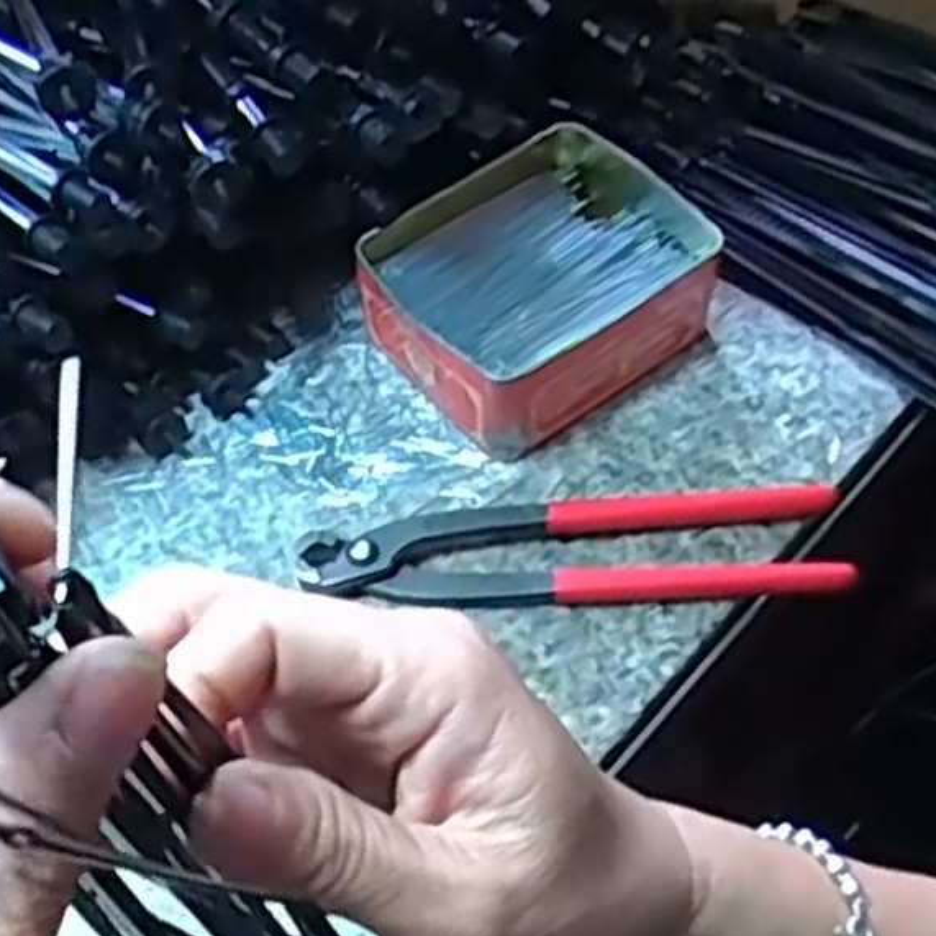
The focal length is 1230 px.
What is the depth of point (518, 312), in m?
0.476
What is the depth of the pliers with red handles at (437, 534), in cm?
44.8
